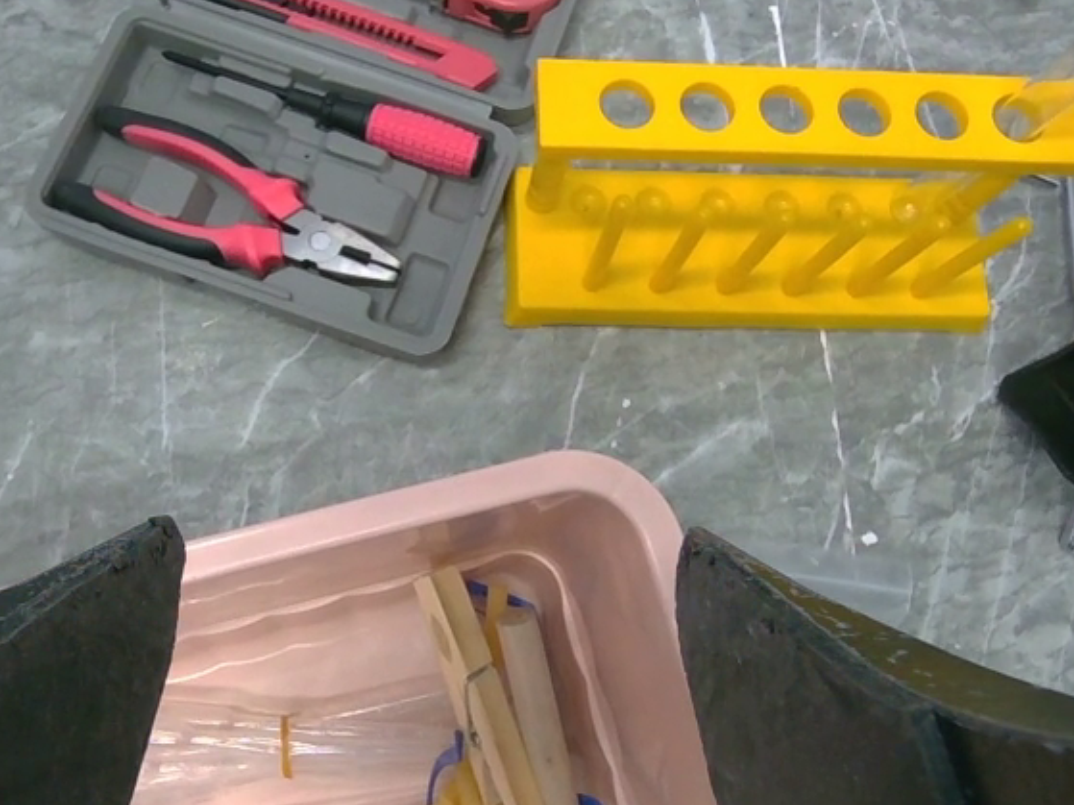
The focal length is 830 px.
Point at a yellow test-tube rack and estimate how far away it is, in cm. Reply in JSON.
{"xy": [648, 248], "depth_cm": 39.0}
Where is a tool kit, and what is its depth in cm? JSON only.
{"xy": [281, 158], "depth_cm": 39.1}
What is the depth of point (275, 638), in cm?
34.7
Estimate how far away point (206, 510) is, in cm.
36.6
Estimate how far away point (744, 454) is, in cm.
38.6
